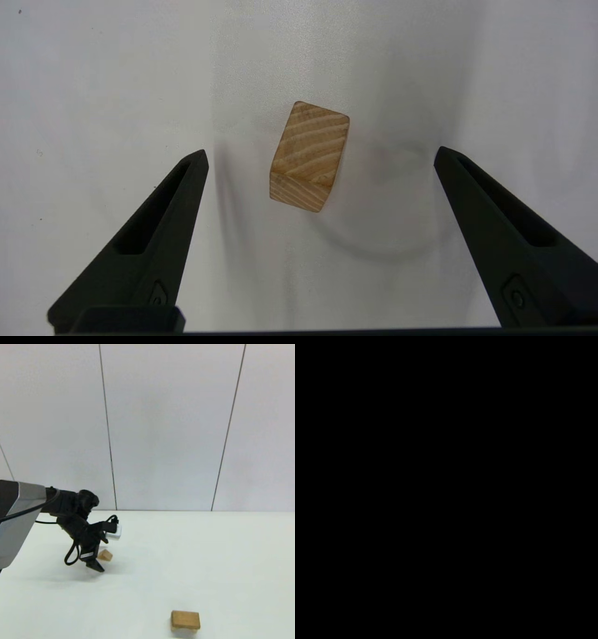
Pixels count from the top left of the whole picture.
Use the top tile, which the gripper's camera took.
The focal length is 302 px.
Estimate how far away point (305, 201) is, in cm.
13.7
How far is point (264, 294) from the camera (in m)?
0.166
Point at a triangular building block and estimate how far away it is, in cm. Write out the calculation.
Position in the image: (308, 155)
Edge pixels: (277, 147), (339, 166)
Size in pixels = sqrt((339 - 277)**2 + (166 - 147)**2) = 65 px
Physical size ~ 2.6 cm
Depth = focal length * physical size / size in pixels = 302 * 2.6 / 65 = 12.1 cm
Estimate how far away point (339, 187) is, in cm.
14.0
